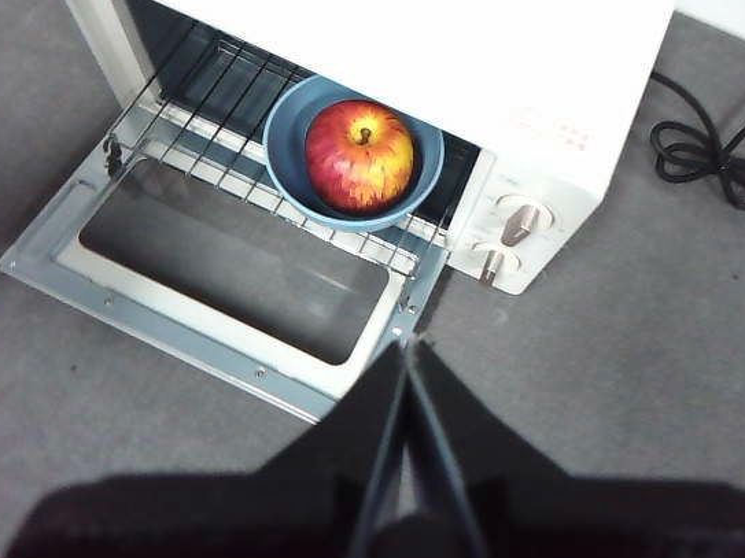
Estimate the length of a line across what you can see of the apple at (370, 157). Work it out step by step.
Real size ~ 6.9 cm
Endpoints: (306, 157), (413, 157)
Size in pixels = 413 - 306 = 107 px
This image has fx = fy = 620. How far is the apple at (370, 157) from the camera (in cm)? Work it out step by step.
Distance from the camera = focal length * real size / size in pixels = 620 * 6.9 / 107 = 40.0 cm
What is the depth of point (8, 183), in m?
0.510
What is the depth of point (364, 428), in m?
0.090
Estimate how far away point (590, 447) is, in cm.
48.3
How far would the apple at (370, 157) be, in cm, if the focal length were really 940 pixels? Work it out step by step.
Distance from the camera = focal length * real size / size in pixels = 940 * 6.9 / 107 = 60.6 cm
